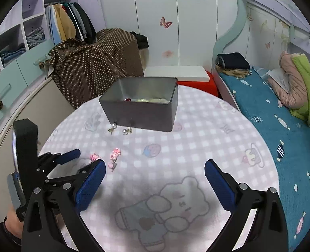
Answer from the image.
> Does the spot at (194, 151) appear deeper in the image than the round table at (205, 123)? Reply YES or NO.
NO
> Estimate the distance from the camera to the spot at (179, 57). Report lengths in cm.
115.6 cm
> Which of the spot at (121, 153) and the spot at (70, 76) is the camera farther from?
the spot at (70, 76)
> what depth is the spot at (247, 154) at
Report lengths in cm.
17.5 cm
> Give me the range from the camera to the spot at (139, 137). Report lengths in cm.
23.6 cm
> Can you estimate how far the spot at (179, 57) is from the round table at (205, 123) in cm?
117.9 cm
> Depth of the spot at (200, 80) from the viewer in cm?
100.6 cm
